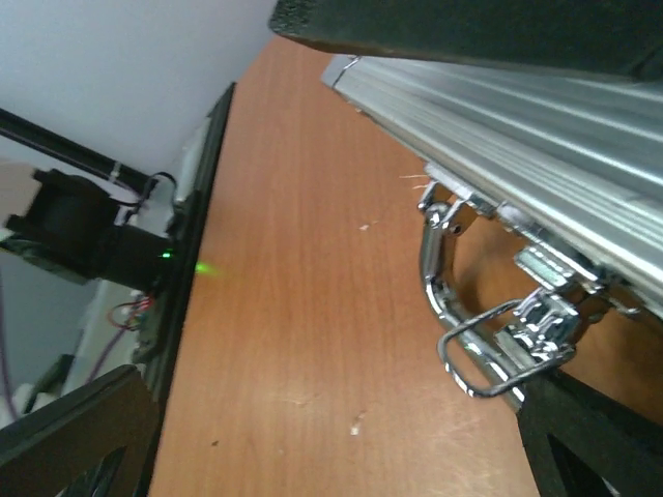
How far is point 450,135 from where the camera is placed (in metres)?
0.09

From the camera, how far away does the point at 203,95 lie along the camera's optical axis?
621mm

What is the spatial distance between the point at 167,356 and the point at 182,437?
9.0 cm

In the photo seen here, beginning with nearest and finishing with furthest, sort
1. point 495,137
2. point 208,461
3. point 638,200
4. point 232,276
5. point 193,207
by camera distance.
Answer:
point 638,200, point 495,137, point 208,461, point 232,276, point 193,207

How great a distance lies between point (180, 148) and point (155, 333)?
17.15 inches

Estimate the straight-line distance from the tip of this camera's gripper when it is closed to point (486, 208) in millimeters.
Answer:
57

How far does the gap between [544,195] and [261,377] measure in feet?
0.62

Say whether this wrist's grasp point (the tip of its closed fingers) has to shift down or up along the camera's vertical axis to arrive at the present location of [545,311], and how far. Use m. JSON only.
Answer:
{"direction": "up", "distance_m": 0.021}

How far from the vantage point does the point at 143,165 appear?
0.76 meters

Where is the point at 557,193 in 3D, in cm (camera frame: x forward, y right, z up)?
(6.7, 3.7, 0.9)

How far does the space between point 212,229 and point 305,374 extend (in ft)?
0.77

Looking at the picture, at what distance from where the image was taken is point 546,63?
56 mm

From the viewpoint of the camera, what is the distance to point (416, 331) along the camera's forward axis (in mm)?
151

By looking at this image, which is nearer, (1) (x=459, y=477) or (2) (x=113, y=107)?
(1) (x=459, y=477)

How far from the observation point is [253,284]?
0.27 metres

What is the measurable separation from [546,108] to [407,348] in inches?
3.98

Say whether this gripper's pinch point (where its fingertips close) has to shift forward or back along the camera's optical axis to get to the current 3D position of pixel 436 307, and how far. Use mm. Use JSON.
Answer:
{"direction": "forward", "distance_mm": 42}

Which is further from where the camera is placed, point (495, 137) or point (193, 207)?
point (193, 207)

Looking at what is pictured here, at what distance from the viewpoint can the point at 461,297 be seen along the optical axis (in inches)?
5.58

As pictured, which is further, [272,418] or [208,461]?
[208,461]

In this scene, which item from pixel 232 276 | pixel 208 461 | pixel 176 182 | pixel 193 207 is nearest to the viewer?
pixel 208 461

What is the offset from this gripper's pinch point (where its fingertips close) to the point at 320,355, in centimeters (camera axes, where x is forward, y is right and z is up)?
(9.5, -0.6, -1.7)

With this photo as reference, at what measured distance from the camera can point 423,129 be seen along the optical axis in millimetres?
98

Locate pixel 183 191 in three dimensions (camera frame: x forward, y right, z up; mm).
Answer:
(562, -206, 79)

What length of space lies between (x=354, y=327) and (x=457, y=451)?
6.9 cm

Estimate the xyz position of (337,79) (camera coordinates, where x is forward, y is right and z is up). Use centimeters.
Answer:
(14.5, 0.2, 6.0)

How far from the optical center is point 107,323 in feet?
2.10
